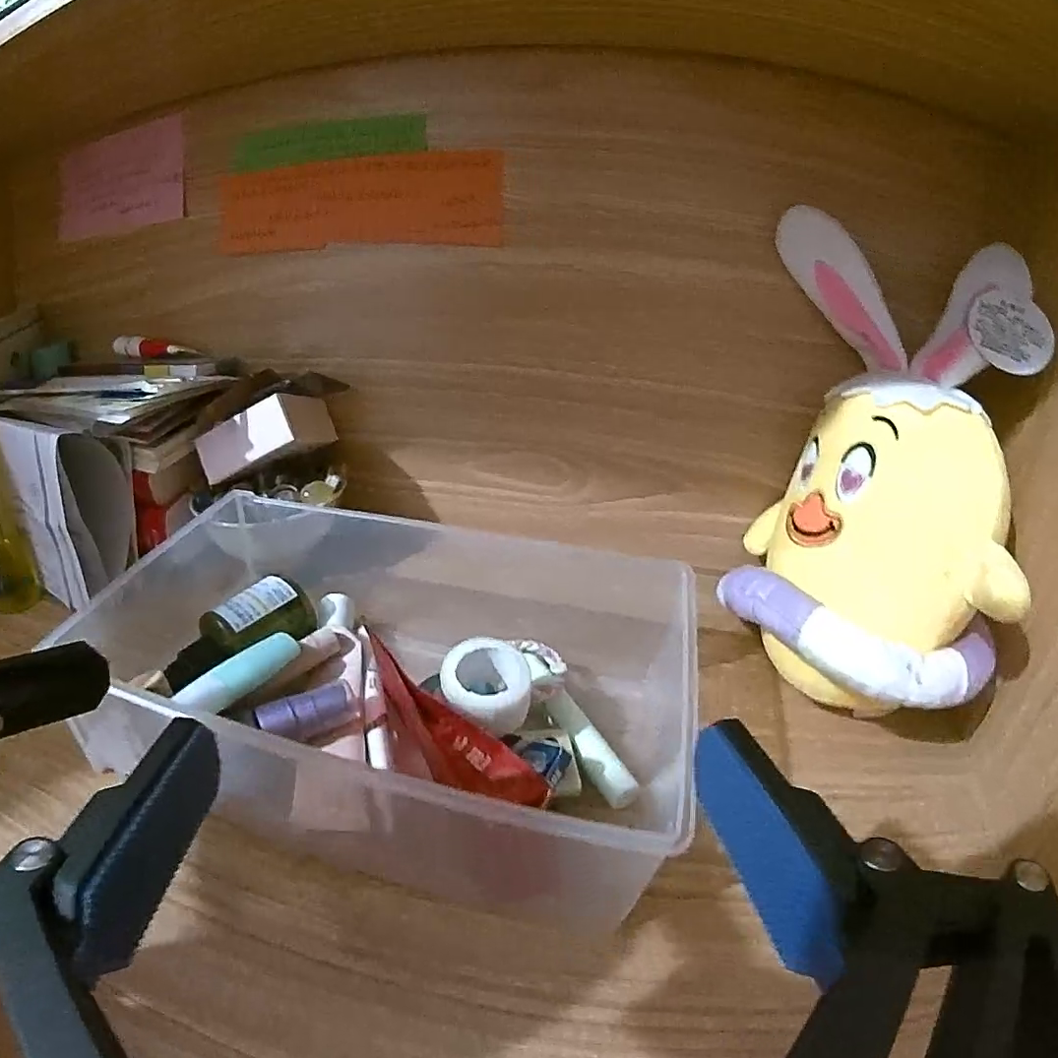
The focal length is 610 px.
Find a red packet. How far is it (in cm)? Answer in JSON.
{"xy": [466, 759], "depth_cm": 21.4}
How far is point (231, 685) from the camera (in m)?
0.261
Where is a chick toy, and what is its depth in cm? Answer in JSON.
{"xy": [876, 586], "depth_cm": 22.7}
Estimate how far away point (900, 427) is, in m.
0.225
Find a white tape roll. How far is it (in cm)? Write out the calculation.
Position in the image: (482, 661)
Opposite edges: (446, 653), (529, 709)
Size in pixels = sqrt((529 - 446)^2 + (709 - 653)^2) = 100 px
Real size: about 4.2 cm
Distance from the camera = focal length * real size / size in pixels = 610 * 4.2 / 100 = 25.6 cm
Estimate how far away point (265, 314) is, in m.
0.403
